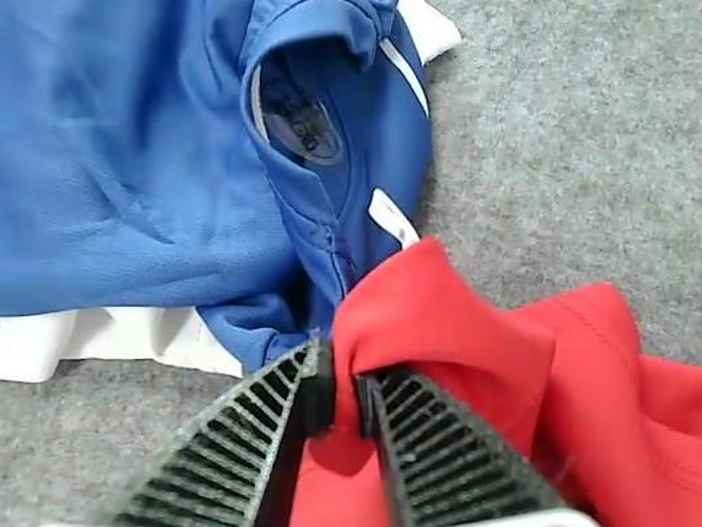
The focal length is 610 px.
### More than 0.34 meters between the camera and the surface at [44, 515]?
no

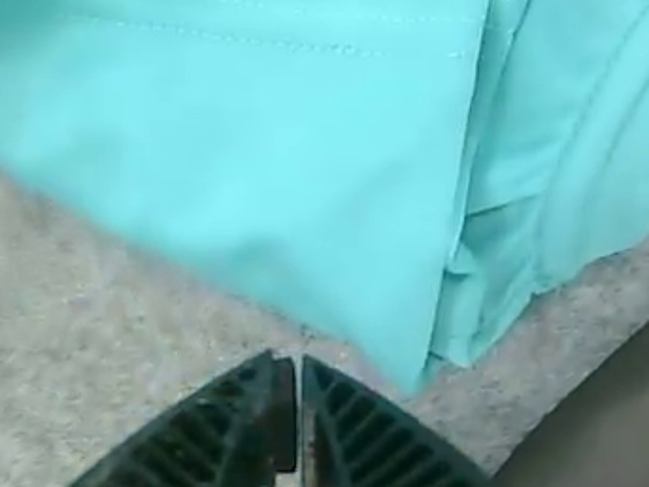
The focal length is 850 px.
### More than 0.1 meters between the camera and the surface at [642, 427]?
yes

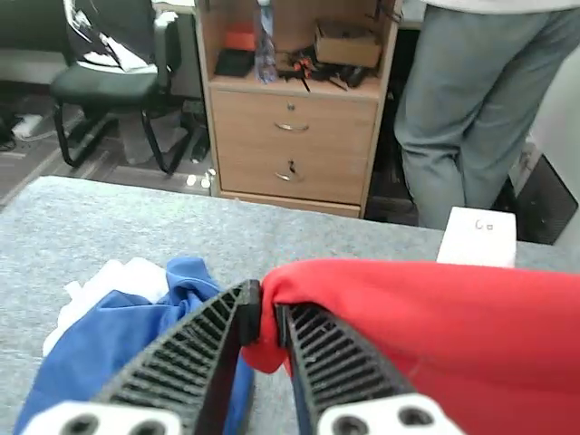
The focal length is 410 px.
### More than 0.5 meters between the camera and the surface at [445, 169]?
yes

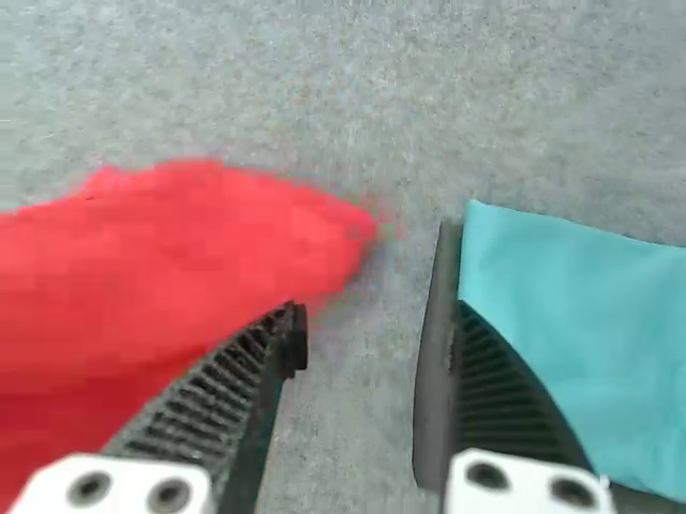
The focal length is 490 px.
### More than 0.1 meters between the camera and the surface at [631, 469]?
yes

